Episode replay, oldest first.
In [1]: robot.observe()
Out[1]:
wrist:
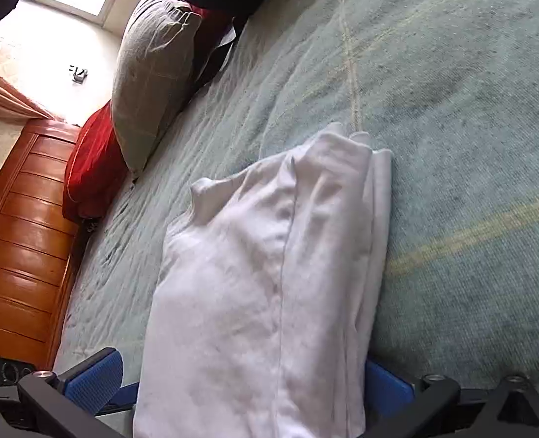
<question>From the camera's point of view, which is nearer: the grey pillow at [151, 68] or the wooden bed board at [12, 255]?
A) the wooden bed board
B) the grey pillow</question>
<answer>B</answer>
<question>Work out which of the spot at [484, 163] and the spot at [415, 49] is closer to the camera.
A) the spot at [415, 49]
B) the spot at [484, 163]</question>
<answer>B</answer>
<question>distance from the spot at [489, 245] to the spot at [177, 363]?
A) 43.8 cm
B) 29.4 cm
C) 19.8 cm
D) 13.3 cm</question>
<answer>C</answer>
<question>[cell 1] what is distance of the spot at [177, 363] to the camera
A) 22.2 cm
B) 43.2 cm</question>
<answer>A</answer>
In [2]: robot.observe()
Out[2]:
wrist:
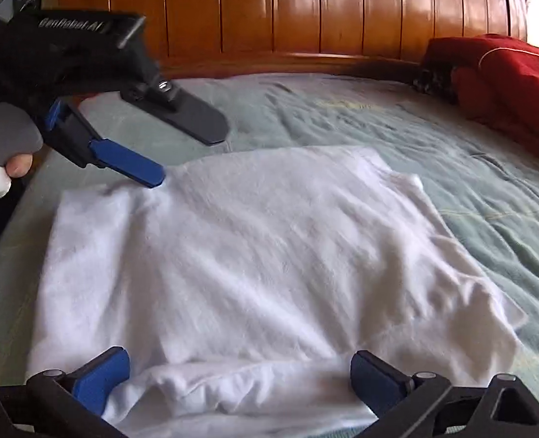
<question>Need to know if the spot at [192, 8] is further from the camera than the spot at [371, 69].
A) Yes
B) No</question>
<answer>B</answer>
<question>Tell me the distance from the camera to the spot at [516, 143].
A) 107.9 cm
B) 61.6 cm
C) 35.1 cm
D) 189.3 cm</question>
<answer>B</answer>
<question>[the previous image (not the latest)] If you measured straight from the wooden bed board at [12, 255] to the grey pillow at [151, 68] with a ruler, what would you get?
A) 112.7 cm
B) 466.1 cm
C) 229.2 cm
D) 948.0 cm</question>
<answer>A</answer>
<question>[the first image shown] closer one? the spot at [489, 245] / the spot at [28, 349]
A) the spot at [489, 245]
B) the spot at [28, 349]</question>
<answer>A</answer>
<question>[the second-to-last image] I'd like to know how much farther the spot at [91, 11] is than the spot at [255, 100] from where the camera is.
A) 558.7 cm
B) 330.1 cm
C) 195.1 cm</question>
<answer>C</answer>
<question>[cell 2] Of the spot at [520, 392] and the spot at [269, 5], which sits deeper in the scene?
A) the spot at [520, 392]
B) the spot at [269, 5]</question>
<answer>B</answer>
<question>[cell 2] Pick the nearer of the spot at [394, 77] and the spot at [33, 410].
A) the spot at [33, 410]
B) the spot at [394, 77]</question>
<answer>A</answer>
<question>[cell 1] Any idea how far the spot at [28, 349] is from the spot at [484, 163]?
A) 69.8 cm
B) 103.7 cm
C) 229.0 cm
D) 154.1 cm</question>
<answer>D</answer>
